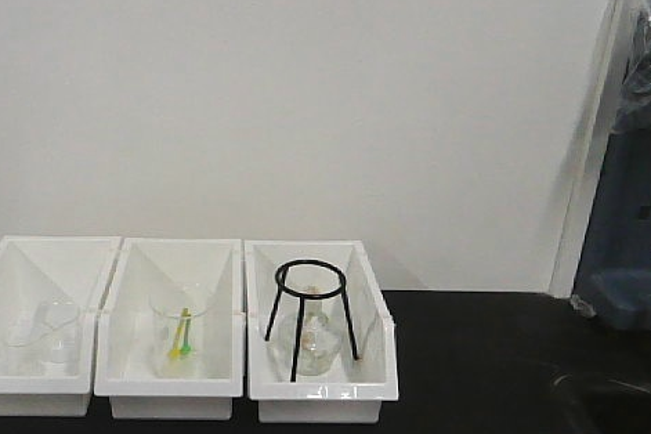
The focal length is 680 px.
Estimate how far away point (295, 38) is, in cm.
84.3
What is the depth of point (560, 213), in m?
0.936
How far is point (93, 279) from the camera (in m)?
0.907
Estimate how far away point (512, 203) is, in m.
0.941
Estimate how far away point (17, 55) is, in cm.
86.3
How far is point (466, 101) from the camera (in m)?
0.879
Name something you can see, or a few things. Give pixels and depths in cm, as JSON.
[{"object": "round glass flask", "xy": [321, 319], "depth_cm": 81.4}, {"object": "blue pegboard drying rack", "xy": [624, 281], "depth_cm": 92.2}, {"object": "clear plastic bag", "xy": [636, 109], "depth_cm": 78.1}, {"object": "glass beaker with spatulas", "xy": [180, 337], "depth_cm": 81.6}, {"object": "black metal tripod stand", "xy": [321, 261], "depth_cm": 88.3}, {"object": "green plastic spatula", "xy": [185, 348], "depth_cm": 82.4}]
